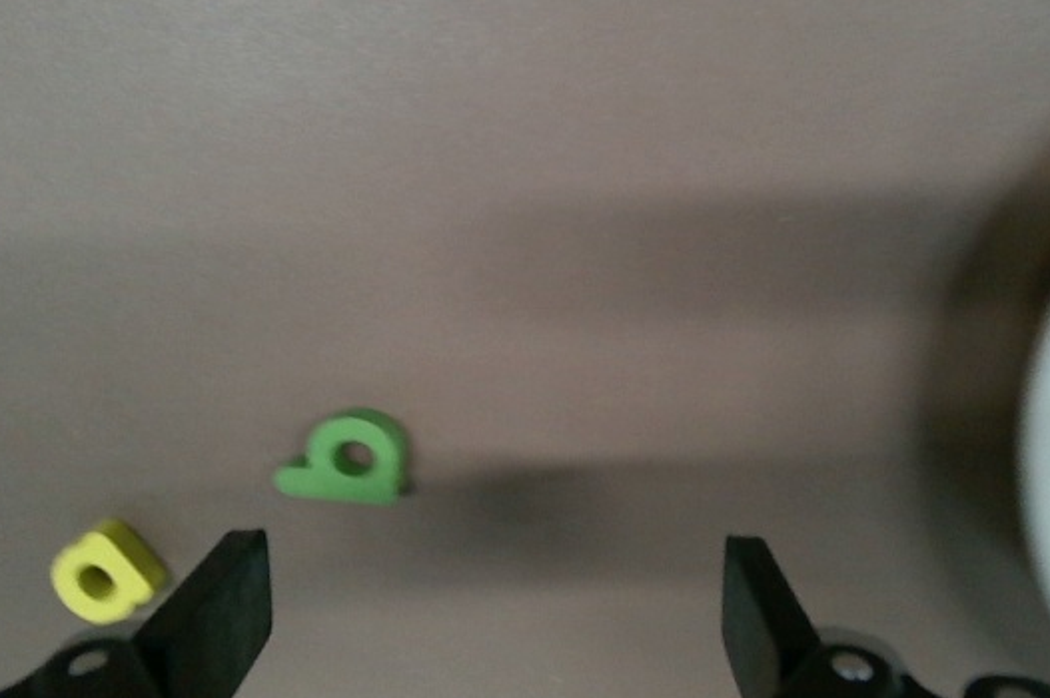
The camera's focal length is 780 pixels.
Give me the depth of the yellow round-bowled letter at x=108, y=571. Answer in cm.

21

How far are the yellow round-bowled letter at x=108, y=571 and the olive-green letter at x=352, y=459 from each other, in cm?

8

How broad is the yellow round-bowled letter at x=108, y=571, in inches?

1

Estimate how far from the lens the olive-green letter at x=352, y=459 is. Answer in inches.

8

